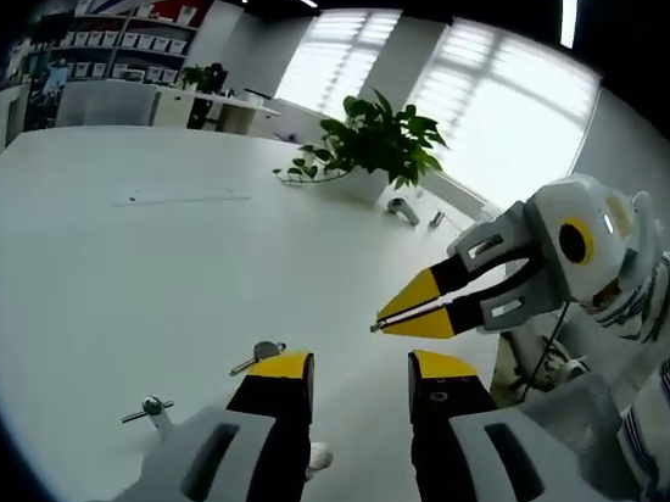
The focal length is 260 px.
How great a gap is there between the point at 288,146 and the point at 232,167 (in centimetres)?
58.5

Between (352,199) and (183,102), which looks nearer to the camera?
(352,199)

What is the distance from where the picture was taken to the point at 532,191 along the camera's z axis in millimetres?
1739

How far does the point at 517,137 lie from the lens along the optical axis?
67.36 inches

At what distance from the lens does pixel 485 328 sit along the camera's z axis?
0.143m

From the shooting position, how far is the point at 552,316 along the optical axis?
1079 millimetres

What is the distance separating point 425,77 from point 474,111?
640mm

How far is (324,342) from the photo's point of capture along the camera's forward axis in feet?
0.938

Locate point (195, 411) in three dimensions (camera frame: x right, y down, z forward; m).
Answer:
(-0.117, 0.131, 0.159)

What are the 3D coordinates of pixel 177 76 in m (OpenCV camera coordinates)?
(-2.794, -2.912, 3.025)

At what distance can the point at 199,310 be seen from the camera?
24.8 centimetres

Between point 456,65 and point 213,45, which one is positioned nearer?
point 456,65

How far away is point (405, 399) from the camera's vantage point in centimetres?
25.0

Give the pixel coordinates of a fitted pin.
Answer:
[151,411]

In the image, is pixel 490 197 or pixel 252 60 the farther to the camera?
pixel 252 60

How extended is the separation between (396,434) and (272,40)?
510.6cm

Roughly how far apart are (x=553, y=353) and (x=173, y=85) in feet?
14.245

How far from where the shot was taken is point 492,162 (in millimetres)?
1902
